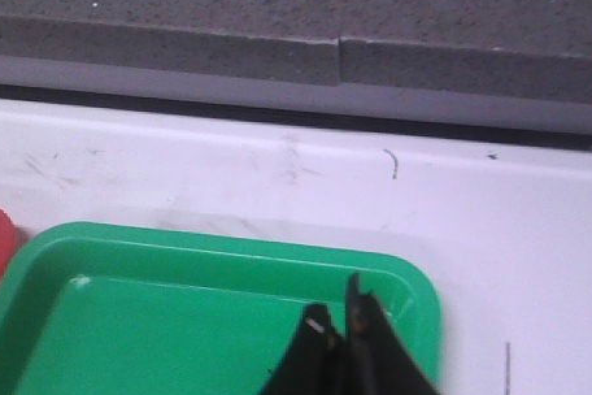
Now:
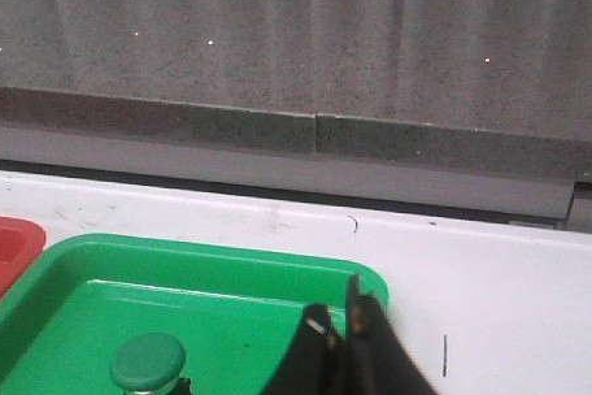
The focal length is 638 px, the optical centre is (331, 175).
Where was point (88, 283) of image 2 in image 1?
[74, 283]
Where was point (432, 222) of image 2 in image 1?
[492, 155]
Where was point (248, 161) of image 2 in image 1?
[254, 86]
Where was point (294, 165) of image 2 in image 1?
[313, 90]
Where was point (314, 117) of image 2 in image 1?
[337, 43]
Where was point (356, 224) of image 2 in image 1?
[395, 163]
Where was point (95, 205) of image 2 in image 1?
[73, 149]
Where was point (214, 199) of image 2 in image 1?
[218, 130]
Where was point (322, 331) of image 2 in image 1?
on the gripper
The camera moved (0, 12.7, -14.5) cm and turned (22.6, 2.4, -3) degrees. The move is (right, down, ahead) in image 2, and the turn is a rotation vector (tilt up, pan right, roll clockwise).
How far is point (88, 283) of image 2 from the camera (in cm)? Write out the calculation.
In image 1: (74, 283)
Lens distortion: small
With the camera's turn undone = (74, 283) rotated by (-22.6, -2.4, 3) degrees = (-16, 564)
Disparity in y = 564 − 283 = 281 px
Pixels from centre = 564 − 175 = 389 px
Depth = (focal length × move down − pixels from centre × move ahead) ÷ disparity = (638 × 12.7 − 389 × (-14.5)) ÷ 281 = (8102.6 − (-5640.5)) ÷ 281 = 13743.1 ÷ 281 = 48.9 cm
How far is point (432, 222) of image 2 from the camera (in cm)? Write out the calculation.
In image 1: (492, 155)
Lens distortion: small
With the camera's turn undone = (492, 155) rotated by (-22.6, -2.4, 3) degrees = (468, 425)
Disparity in y = 425 − 222 = 203 px
Pixels from centre = 425 − 175 = 250 px
Depth = (focal length × move down − pixels from centre × move ahead) ÷ disparity = (638 × 12.7 − 250 × (-14.5)) ÷ 203 = (8102.6 − (-3625)) ÷ 203 = 11727.6 ÷ 203 = 57.8 cm
